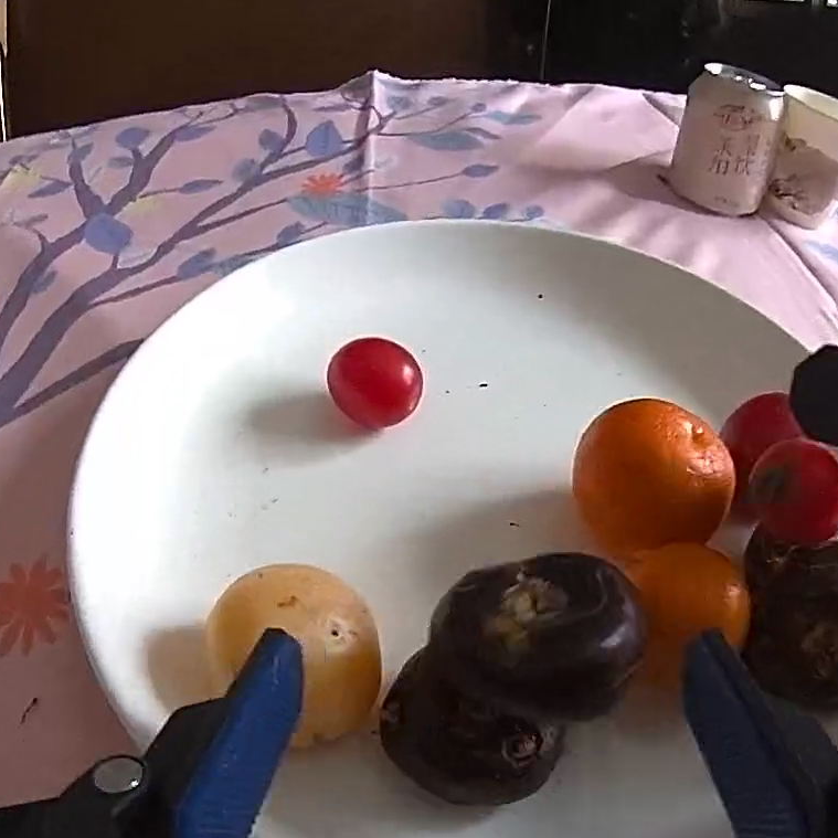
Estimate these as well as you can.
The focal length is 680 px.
After turning this image a quarter turn counterclockwise, is the paper cup below or above the pale yellow fruit at <332, 665>?
=> above
If the camera had to dodge the paper cup, which way should it dodge, right or left?
=> left
For an observer way out past the paper cup and the pale yellow fruit at <332, 665>, facing the camera, which would be the background object, the paper cup or the pale yellow fruit at <332, 665>?
=> the pale yellow fruit
In photo terms, if a rope tied to the mandarin at <654, 474> is pulled leftwards, does the mandarin at <654, 474> move away from the centre or toward the centre?
=> toward the centre
